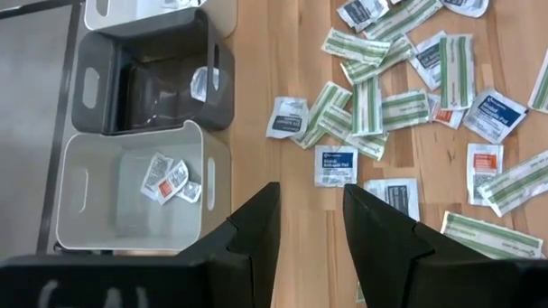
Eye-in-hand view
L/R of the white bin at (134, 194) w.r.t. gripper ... Left.
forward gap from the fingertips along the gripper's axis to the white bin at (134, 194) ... 10.5 inches.
